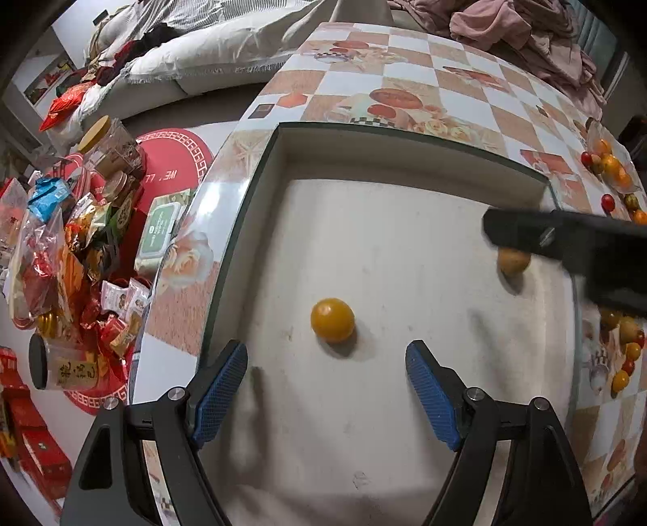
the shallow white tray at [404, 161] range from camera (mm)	156
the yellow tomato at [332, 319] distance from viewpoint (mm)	116
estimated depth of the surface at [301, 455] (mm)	111
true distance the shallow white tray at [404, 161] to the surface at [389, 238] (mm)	61
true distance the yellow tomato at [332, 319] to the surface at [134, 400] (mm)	164
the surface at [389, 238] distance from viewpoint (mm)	148
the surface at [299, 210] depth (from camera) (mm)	158
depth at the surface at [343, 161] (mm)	167
